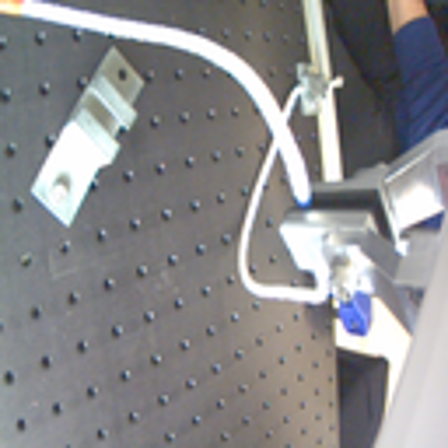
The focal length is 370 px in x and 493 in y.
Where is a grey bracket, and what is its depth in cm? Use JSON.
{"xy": [89, 145], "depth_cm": 21.1}
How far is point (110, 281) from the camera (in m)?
0.242
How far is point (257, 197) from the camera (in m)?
0.319
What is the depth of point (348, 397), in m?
0.772
